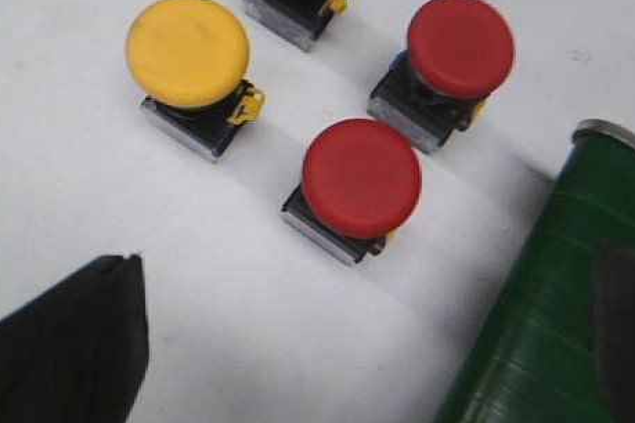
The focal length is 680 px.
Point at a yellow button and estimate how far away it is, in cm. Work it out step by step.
Position in the image: (187, 40)
Edge pixels: (126, 51), (248, 51)
Apparent size = 248 − 126 = 122 px
Physical size ≈ 3.7 cm
Distance from the camera = focal length × physical size / apparent size = 680 × 3.7 / 122 = 20.6 cm
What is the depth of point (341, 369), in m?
0.265
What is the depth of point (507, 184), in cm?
29.8
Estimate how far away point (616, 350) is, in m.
0.102
